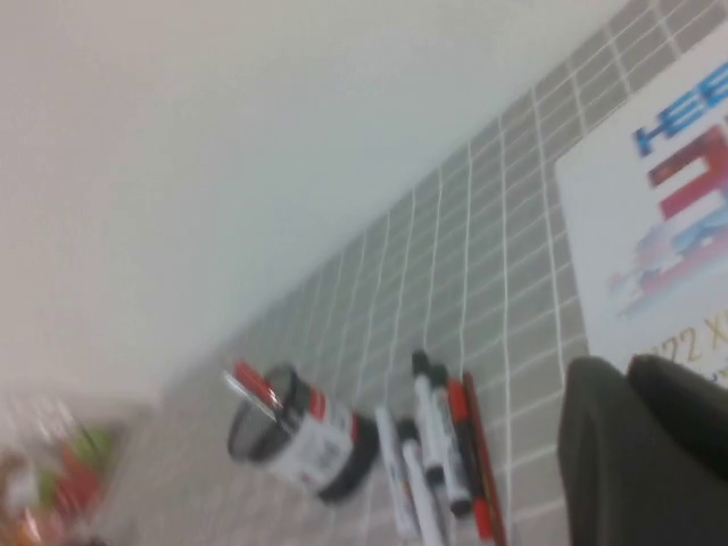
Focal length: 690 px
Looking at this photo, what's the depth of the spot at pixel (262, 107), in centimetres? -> 75.9 centimetres, roughly.
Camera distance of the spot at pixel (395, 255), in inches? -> Its depth is about 28.1 inches.
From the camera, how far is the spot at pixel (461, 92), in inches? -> 28.4 inches from the camera.
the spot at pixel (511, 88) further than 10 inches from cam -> Yes.
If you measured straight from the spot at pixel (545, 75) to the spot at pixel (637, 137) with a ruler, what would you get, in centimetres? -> roughly 29.7 centimetres
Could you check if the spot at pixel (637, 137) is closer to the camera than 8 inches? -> No.
